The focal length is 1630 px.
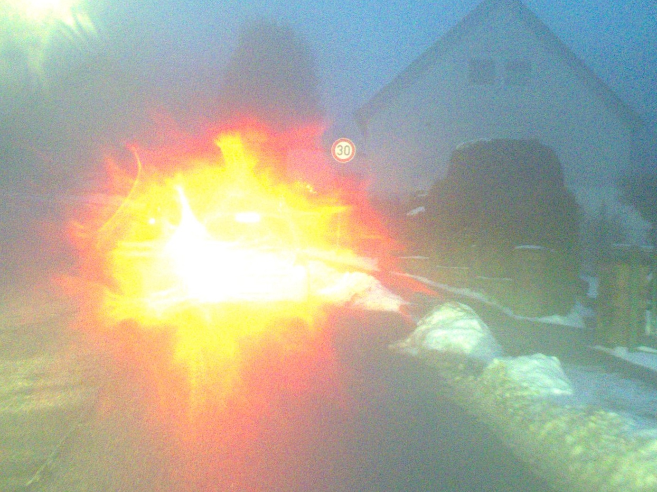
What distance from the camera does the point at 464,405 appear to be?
1276 cm

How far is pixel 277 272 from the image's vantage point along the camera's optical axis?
65.7 ft

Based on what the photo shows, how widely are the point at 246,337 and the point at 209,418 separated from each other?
8.15m

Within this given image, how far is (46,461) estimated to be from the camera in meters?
9.71

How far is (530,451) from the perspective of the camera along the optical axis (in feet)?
34.1

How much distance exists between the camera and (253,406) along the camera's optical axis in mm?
12217

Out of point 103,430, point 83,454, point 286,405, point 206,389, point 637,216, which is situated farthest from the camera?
point 637,216

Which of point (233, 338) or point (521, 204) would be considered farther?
point (521, 204)

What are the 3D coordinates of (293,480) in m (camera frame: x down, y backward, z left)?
(1.32, -9.24, 0.20)

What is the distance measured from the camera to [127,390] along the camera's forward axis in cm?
1327

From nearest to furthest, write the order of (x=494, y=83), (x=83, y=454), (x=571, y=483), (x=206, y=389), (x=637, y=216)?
1. (x=571, y=483)
2. (x=83, y=454)
3. (x=206, y=389)
4. (x=637, y=216)
5. (x=494, y=83)

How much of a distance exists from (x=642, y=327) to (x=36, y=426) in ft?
27.3

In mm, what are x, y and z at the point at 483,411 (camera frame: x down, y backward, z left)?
(1246, -12347, -1180)

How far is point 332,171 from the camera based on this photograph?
130 ft

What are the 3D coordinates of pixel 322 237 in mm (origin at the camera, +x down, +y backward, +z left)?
(-102, -20132, 81)

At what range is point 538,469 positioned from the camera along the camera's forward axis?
9.70 metres

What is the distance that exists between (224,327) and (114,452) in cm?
1005

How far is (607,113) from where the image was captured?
55672 millimetres

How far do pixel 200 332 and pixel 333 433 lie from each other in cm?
890

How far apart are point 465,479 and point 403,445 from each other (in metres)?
1.27

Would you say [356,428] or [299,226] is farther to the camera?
[299,226]

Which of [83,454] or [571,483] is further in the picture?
[83,454]

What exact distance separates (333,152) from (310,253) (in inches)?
770
